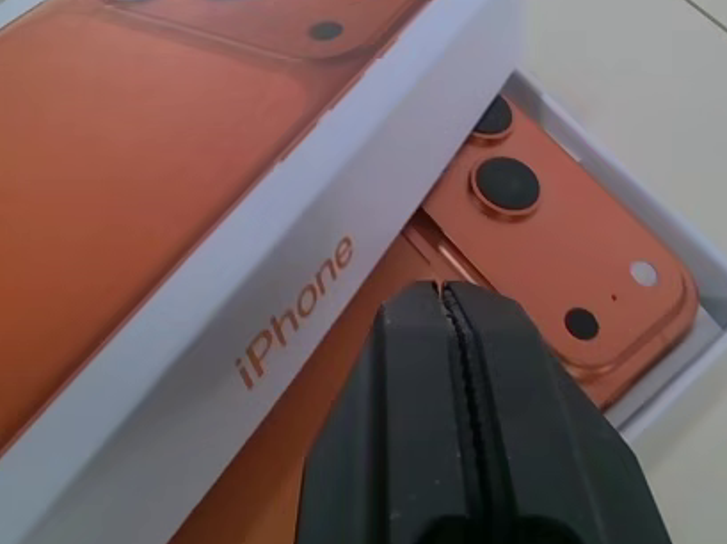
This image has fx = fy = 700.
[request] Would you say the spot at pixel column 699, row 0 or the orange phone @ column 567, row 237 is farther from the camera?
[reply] The spot at pixel column 699, row 0.
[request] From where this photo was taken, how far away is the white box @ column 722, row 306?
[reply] 15.2 centimetres.
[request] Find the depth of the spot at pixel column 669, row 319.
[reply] 13.5 centimetres.
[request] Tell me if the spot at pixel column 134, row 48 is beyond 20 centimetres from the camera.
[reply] No.
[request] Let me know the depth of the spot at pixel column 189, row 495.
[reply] 10.1 centimetres.
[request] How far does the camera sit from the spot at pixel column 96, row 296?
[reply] 10.0 centimetres.
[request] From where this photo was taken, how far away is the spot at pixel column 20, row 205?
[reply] 11.4 centimetres.
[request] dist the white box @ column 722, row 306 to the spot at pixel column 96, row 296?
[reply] 12.8 centimetres.
